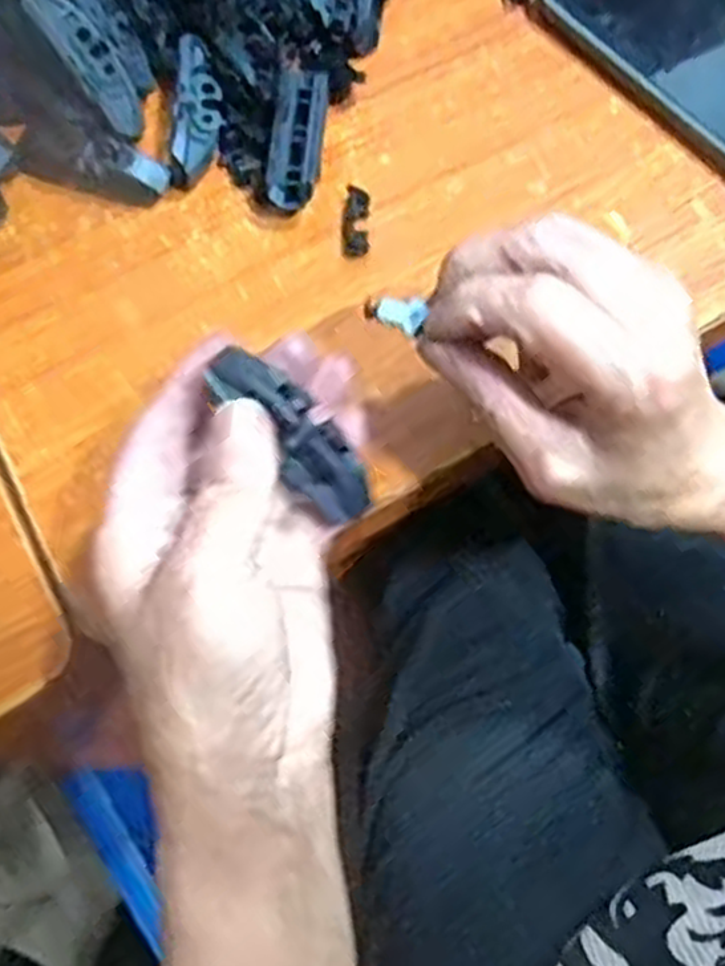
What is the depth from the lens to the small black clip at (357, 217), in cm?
41.1
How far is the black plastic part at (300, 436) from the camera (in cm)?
31.4
